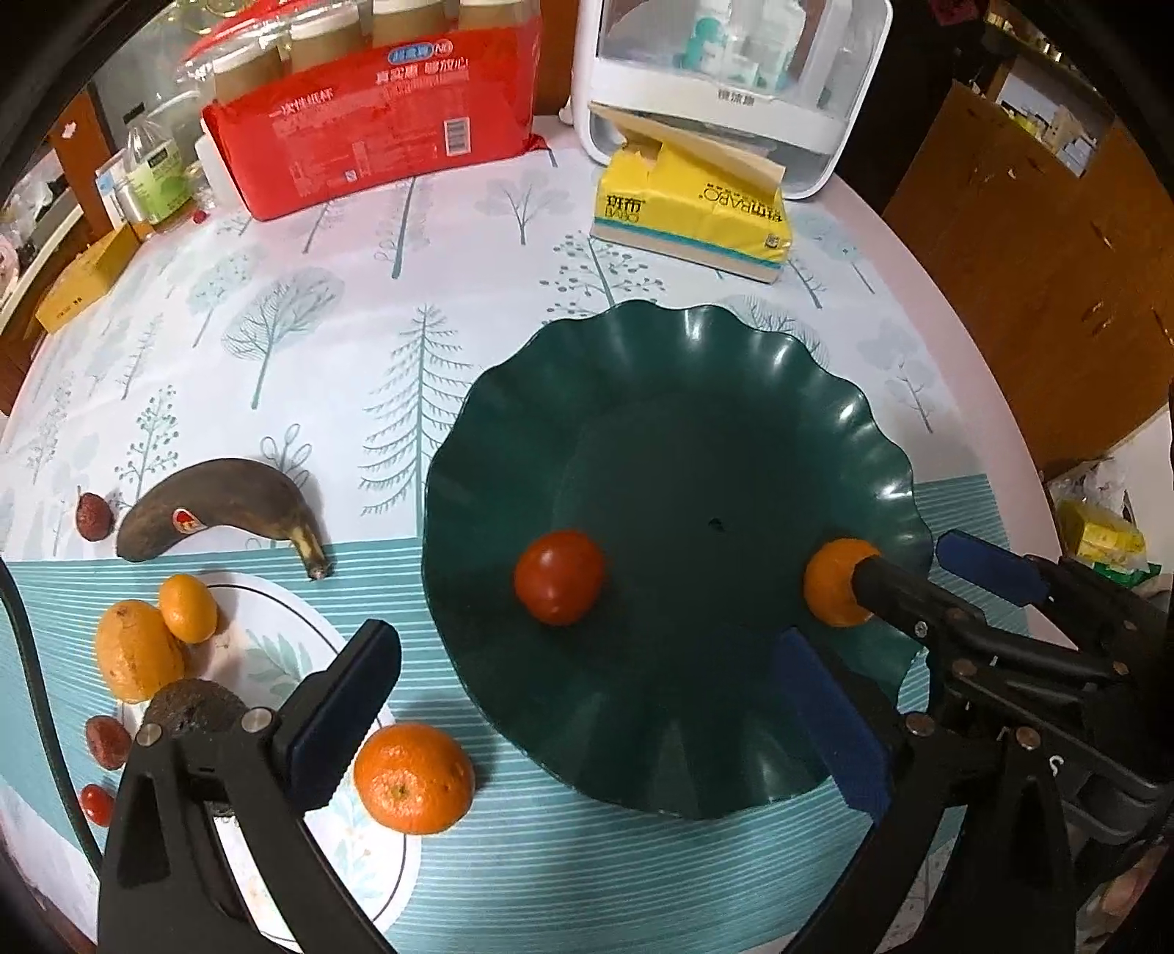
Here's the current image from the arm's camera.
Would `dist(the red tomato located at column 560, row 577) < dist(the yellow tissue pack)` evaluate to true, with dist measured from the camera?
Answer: yes
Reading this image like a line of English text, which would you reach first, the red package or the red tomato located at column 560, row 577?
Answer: the red package
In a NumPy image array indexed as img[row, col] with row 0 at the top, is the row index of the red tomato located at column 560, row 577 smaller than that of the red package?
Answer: no
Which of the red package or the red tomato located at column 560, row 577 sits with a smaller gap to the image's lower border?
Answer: the red tomato
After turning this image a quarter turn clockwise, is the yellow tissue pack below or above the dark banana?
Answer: below
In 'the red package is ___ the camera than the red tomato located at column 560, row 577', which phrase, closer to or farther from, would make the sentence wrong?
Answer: closer to
